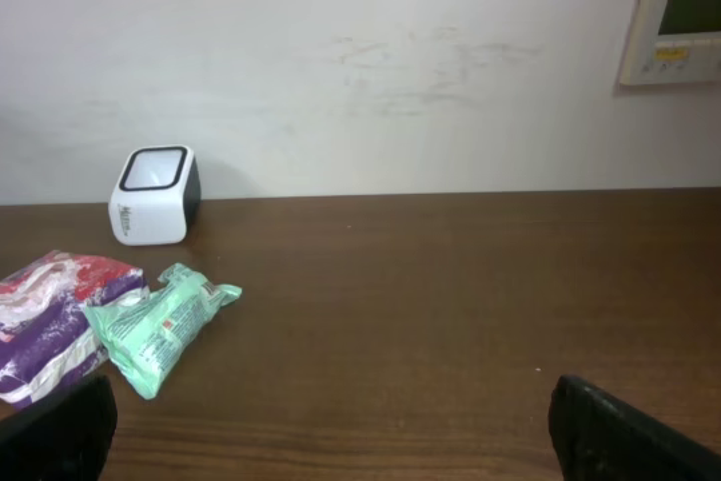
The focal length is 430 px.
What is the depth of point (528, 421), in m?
0.287
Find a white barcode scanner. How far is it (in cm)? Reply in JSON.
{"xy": [154, 202], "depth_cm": 50.7}
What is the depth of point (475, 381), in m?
0.320
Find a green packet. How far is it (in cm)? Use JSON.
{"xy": [146, 332], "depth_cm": 32.1}
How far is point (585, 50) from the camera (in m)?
0.525
